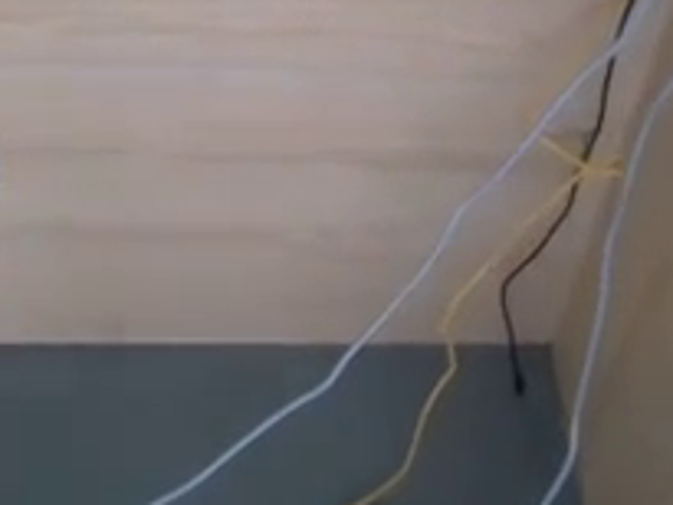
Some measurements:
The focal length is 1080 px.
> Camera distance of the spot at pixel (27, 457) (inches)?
approx. 45.2in
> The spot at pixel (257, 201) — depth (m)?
approx. 1.077m
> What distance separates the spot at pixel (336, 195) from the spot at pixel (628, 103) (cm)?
approx. 29.6cm
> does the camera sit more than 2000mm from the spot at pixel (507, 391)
no
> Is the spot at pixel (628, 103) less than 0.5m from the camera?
no
